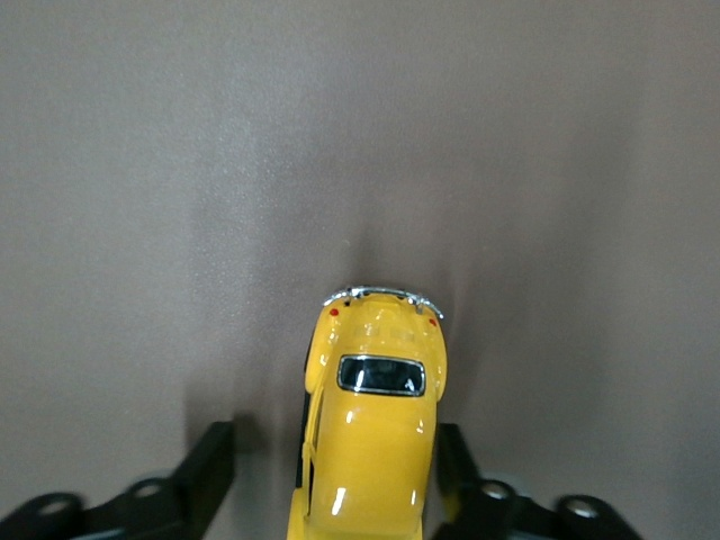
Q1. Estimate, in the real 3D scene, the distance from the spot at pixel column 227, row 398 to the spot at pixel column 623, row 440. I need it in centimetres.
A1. ~15.1 cm.

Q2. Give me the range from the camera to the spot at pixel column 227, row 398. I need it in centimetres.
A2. ~15.8 cm.

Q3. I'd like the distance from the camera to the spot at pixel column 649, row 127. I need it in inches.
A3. ~6.1 in.

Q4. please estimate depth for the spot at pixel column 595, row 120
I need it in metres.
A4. ~0.153 m.

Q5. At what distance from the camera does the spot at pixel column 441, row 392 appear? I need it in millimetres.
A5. ~136 mm.

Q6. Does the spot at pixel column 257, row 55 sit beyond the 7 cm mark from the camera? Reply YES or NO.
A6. YES.

